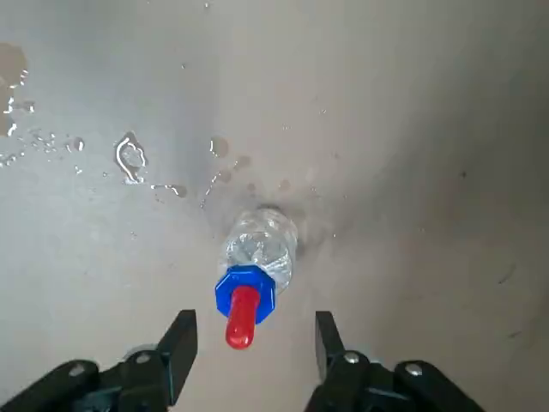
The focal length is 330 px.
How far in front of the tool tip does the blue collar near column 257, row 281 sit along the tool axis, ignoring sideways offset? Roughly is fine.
Approximately 4 cm

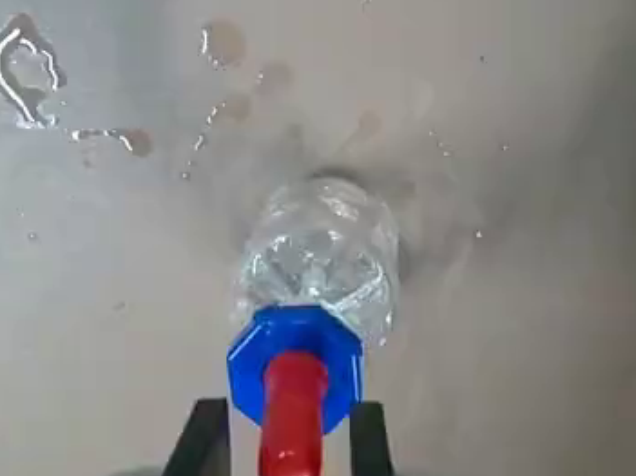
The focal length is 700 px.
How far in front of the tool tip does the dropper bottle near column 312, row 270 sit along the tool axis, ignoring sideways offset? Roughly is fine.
Approximately 7 cm

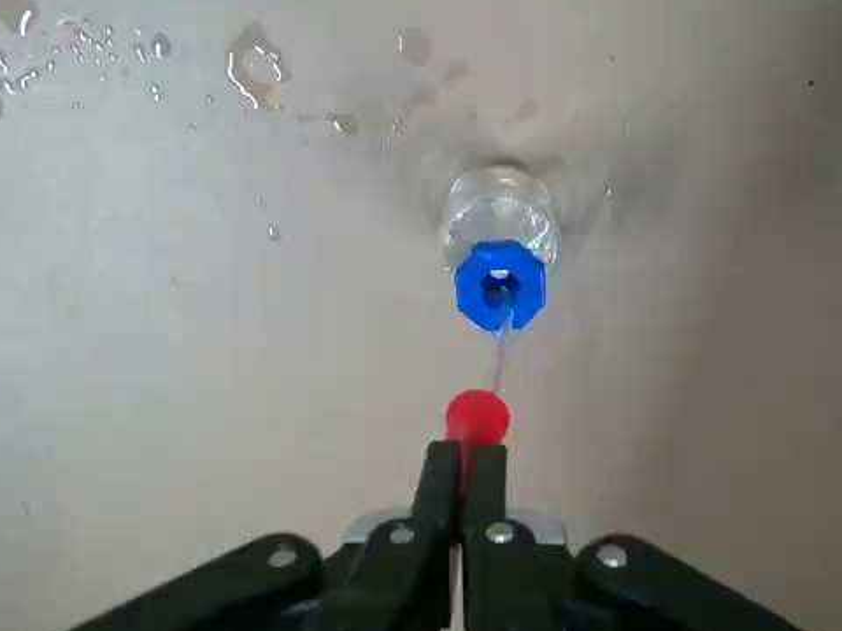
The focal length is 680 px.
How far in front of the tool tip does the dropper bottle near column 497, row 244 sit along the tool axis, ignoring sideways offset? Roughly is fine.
Approximately 11 cm

